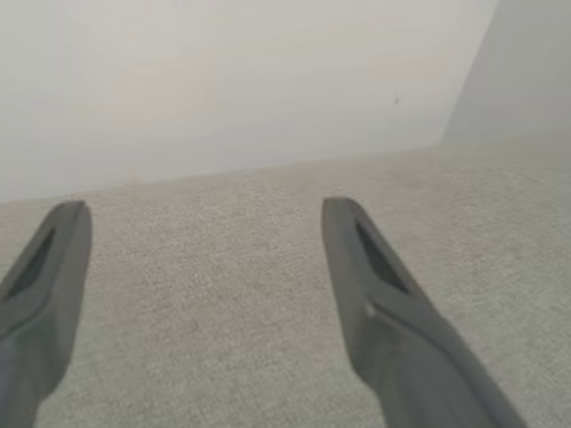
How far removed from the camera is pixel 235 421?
0.204 meters

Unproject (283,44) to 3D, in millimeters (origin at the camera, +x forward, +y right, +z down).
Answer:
(508, -2, -149)

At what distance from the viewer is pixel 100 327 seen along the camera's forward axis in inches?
8.76

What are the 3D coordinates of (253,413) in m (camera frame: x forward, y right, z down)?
(0.209, -0.012, 0.066)

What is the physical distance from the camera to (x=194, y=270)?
25.7cm

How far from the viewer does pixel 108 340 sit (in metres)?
0.219

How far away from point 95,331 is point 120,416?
0.037 metres

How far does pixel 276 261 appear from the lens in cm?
27.2

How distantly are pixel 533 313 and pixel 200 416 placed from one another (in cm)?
15.7

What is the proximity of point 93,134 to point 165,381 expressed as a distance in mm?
296

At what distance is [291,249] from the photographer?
0.282m

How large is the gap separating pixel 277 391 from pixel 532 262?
0.161 metres

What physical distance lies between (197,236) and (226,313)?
0.163 feet

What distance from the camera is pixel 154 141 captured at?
49.6 cm

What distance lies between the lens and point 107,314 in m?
0.229

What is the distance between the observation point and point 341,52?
0.550 metres

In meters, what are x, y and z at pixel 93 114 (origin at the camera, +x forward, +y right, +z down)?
(0.445, -0.152, -0.077)
